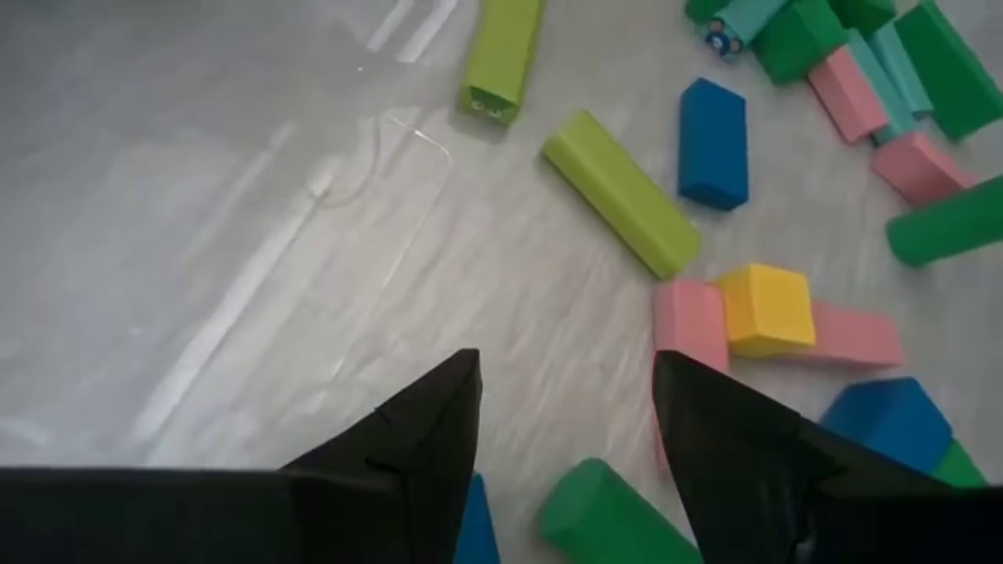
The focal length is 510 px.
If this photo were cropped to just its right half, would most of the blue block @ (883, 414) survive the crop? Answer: Yes
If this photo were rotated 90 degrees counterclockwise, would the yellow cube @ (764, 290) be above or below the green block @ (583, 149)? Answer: Above
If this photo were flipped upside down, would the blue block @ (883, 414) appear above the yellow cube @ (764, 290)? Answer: Yes
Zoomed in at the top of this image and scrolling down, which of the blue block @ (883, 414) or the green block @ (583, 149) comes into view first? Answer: The green block
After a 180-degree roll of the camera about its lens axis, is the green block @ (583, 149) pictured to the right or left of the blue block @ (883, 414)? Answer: Right
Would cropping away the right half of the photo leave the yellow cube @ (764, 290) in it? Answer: No
